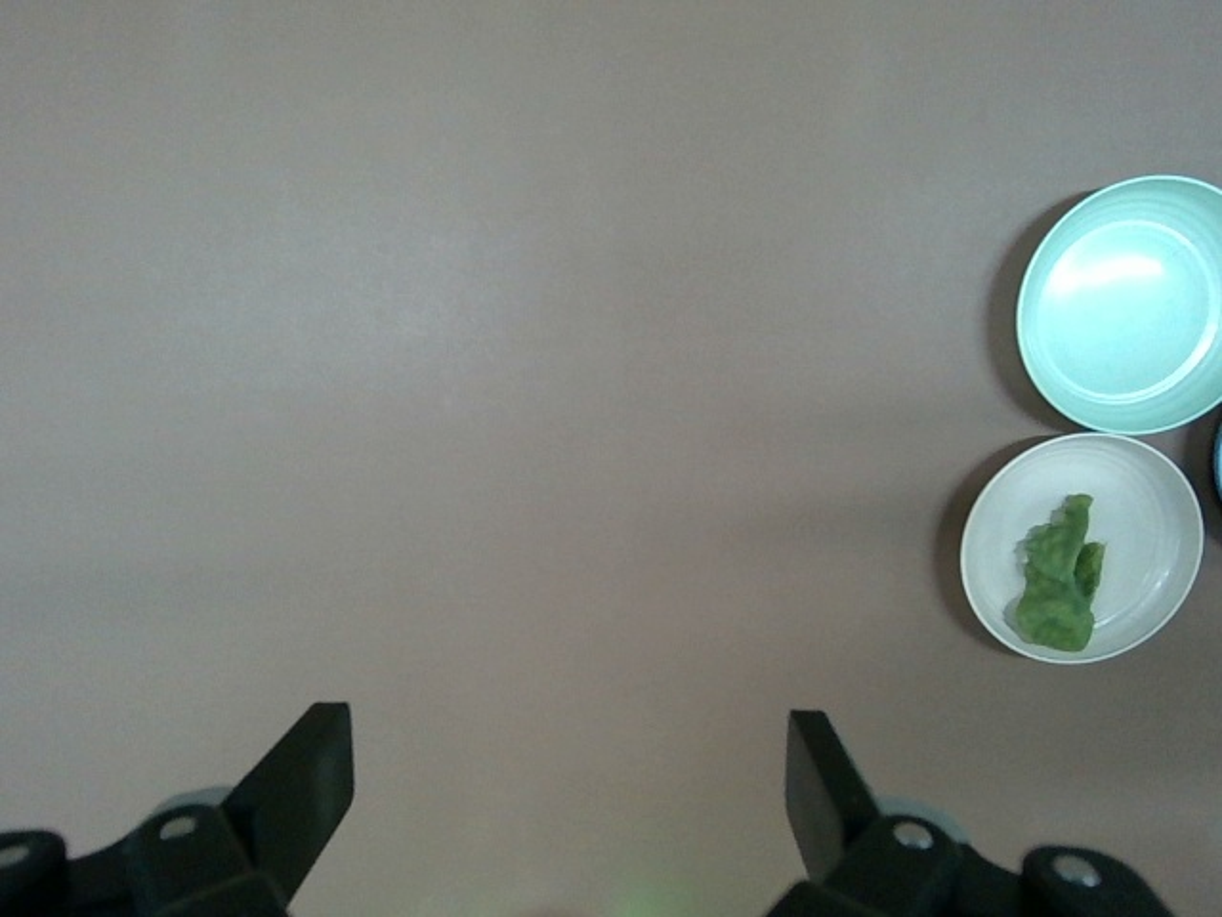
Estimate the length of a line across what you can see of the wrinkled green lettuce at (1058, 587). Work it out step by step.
Physical span ≈ 12.9 cm
Edge pixels: (1052, 647), (1069, 495)
Apparent span = sqrt((1069 - 1052)^2 + (647 - 495)^2) = 153 px
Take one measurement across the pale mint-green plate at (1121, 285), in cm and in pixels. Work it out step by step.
Physical span ≈ 19.3 cm
Edge pixels: (1119, 184), (1119, 432)
Apparent span = 432 - 184 = 248 px
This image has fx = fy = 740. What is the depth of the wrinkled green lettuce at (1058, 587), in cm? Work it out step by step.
Distance = focal length * physical span / apparent span = 740 * 12.9 / 153 = 62.4 cm
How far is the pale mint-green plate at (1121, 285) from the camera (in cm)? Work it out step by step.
Distance = focal length * physical span / apparent span = 740 * 19.3 / 248 = 57.6 cm
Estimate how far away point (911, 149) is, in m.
0.58
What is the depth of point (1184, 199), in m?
0.57
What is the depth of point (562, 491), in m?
0.63
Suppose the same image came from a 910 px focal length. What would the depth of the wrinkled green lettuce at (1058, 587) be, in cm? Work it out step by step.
Distance = focal length * physical span / apparent span = 910 * 12.9 / 153 = 76.7 cm
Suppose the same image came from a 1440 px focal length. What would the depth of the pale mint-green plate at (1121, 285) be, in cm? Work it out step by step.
Distance = focal length * physical span / apparent span = 1440 * 19.3 / 248 = 112.1 cm
